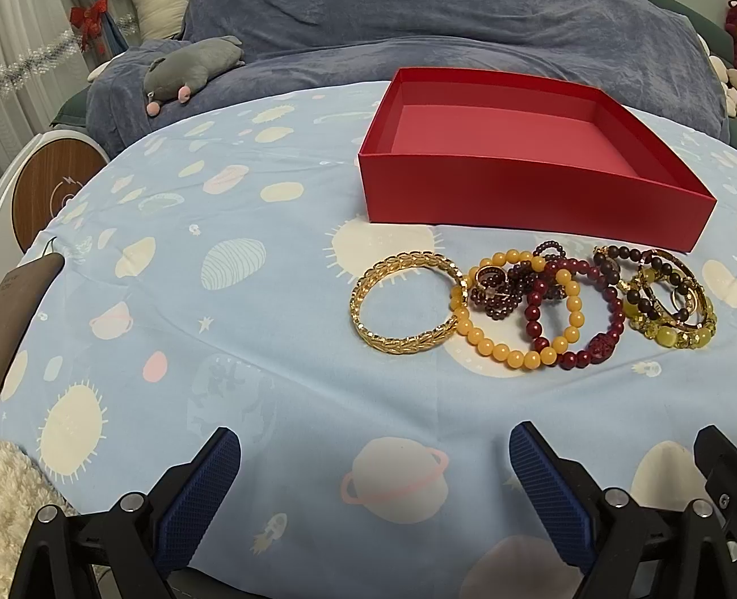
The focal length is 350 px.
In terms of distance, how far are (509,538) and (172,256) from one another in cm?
26.3

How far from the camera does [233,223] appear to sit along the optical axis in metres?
0.241

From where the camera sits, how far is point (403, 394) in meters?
0.141

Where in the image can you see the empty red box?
[537, 197]

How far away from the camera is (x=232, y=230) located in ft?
0.771

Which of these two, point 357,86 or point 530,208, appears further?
point 357,86

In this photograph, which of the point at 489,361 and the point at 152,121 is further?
the point at 152,121

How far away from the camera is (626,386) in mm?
125

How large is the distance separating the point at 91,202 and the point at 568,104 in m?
0.627

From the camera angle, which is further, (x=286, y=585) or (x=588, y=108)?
(x=588, y=108)

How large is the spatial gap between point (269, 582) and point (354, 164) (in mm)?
283

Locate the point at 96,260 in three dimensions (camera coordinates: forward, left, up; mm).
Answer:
(252, 253, 42)

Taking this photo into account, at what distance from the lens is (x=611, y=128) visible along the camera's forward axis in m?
0.276

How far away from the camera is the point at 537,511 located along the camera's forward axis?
8.0 cm

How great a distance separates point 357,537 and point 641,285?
19.4cm

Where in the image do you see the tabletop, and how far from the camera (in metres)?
[258,356], 0.161 metres

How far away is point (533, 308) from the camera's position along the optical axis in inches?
5.83

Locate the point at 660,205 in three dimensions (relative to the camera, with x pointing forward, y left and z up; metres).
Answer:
(0.155, -0.180, 0.063)

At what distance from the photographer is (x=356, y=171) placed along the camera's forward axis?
0.267m
